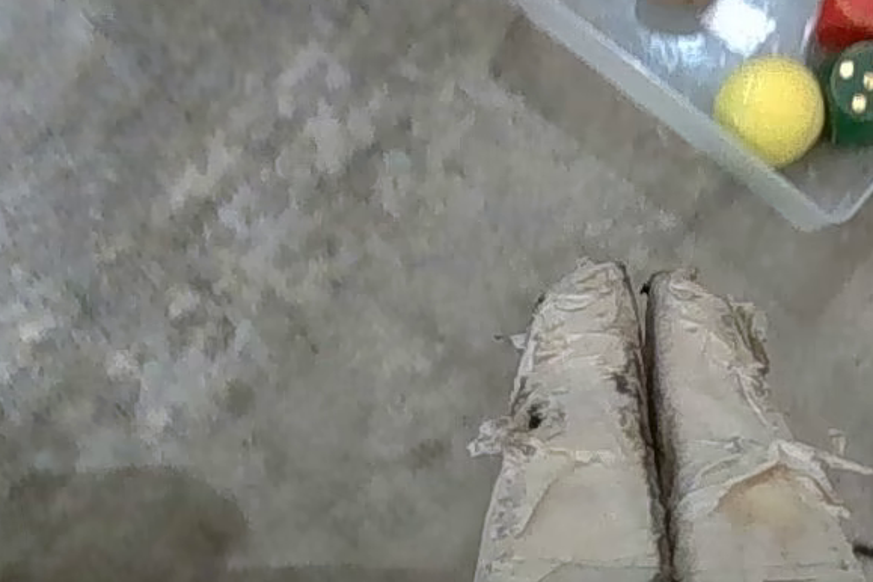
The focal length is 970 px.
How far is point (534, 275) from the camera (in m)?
0.62
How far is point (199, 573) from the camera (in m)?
0.61
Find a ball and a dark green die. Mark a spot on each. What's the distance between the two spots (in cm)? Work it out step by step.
Ball: pixel (768, 107), depth ≈ 55.9 cm
Dark green die: pixel (869, 80), depth ≈ 56.0 cm
Gap across the image ≈ 6.1 cm
Depth gap = 56.0 − 55.9 = 0.1 cm
Straight-line distance = √(gap across the image² + depth gap²) = √(6.1² + 0.1²) = 6.1 cm
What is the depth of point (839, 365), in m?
0.60
